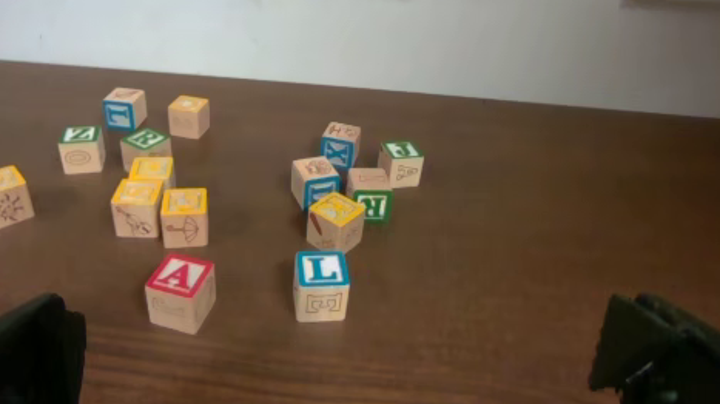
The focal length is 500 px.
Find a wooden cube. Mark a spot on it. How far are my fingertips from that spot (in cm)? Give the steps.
Where the fingertips would meet: pixel (315, 325), depth ≈ 9.5 cm
Wooden cube: pixel (182, 281), depth ≈ 28.6 cm
Forward = object depth − fingertip depth = 28.6 − 9.5 = 19.1 cm
Right of the fingertips ≈ -7.6 cm
Down from the fingertips ≈ 4.5 cm
Straight-line distance = √(forward² + right² + down²) = √(19.1² + (-7.6)² + 4.5²) = 21.0 cm
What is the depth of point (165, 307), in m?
0.28
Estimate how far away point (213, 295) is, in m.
0.30
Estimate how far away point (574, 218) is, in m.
0.43
